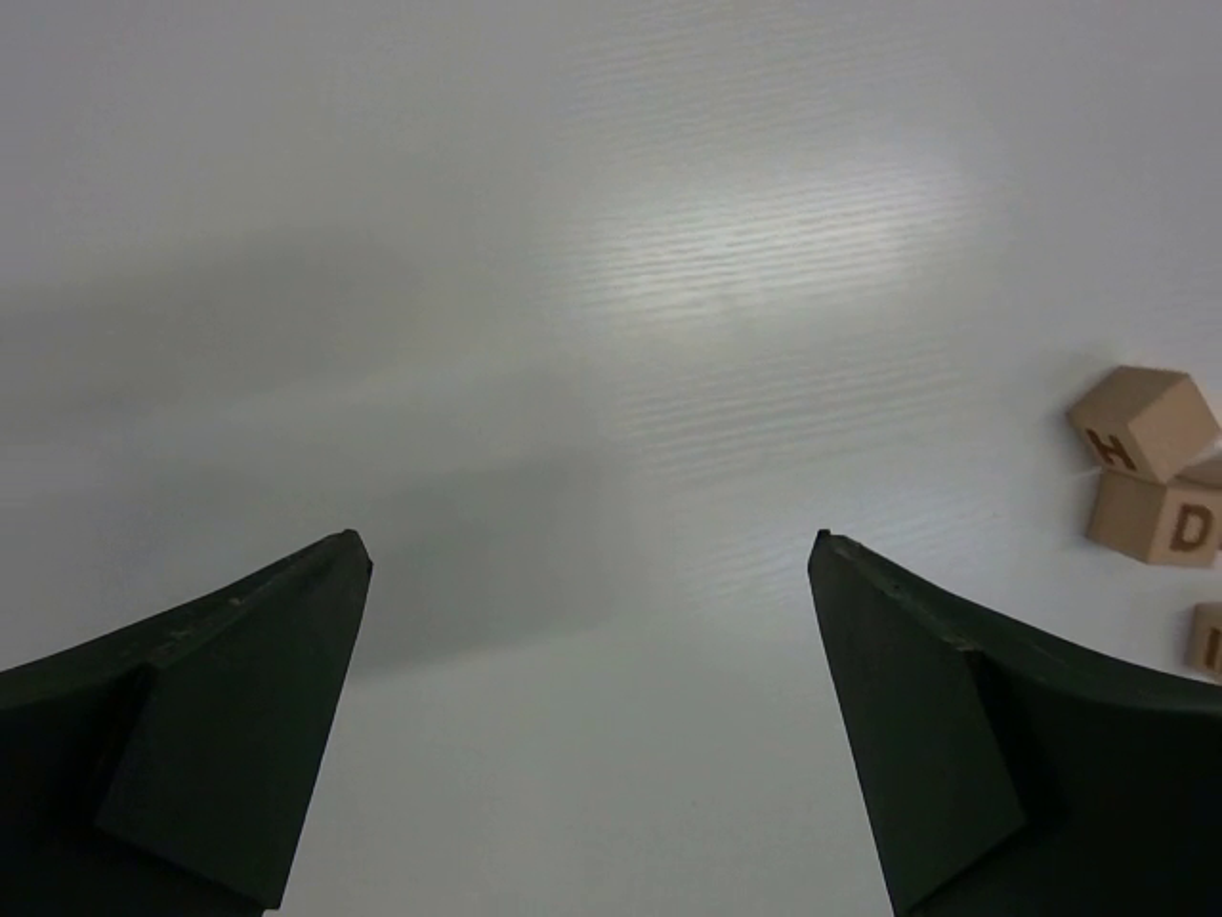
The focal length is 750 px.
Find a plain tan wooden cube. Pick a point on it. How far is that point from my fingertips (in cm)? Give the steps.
Where the fingertips would meet: pixel (584, 552), depth ≈ 14.9 cm
Plain tan wooden cube: pixel (1142, 421), depth ≈ 26.1 cm
Ahead = object depth − fingertip depth = 26.1 − 14.9 = 11.2 cm
Right of the fingertips ≈ 19.1 cm
Down from the fingertips ≈ -3.2 cm
Straight-line distance = √(ahead² + right² + down²) = √(11.2² + 19.1² + (-3.2)²) = 22.4 cm
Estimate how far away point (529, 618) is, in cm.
26.9
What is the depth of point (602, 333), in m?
0.251
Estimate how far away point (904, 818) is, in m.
0.104
